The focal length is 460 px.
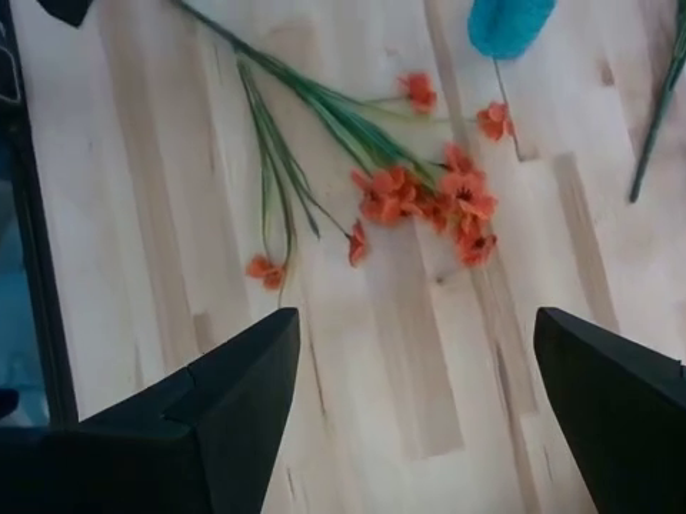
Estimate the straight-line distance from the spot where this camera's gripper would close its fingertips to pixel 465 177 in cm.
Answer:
22.1

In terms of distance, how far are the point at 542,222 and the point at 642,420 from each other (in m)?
0.293

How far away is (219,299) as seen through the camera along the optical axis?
35.6cm

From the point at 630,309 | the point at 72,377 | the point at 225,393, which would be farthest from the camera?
the point at 72,377

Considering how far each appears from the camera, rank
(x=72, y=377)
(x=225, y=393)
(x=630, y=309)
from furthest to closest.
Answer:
(x=72, y=377), (x=630, y=309), (x=225, y=393)

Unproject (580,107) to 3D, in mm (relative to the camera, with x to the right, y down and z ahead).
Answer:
(182, -115, 339)

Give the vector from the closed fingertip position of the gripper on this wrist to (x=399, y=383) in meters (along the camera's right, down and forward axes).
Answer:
(0.021, 0.075, 0.231)

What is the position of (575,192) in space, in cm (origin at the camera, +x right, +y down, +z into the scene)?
(17.5, -4.9, 33.5)

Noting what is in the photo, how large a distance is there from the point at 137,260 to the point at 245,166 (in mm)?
107

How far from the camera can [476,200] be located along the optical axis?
0.990ft

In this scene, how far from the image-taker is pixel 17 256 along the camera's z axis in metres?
0.373

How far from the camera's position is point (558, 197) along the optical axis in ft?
1.104

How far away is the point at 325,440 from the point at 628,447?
0.968 feet

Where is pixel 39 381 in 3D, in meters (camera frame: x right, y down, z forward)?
(-0.224, 0.093, 0.365)

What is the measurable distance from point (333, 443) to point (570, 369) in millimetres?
282

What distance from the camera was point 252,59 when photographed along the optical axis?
366mm

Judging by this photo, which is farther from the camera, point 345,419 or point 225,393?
point 345,419

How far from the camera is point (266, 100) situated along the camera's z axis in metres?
0.363

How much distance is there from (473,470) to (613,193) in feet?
0.755

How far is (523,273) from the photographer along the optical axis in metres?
0.335

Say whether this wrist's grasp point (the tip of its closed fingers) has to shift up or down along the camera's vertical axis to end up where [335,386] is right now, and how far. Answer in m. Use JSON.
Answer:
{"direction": "down", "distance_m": 0.077}

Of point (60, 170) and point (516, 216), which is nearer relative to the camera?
point (516, 216)

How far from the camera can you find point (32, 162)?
37.7 centimetres

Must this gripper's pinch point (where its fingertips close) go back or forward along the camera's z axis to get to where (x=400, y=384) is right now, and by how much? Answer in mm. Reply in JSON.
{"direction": "forward", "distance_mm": 231}

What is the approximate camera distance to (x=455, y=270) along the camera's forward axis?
34.0cm

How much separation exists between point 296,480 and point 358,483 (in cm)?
4.5

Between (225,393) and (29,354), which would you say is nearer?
(225,393)
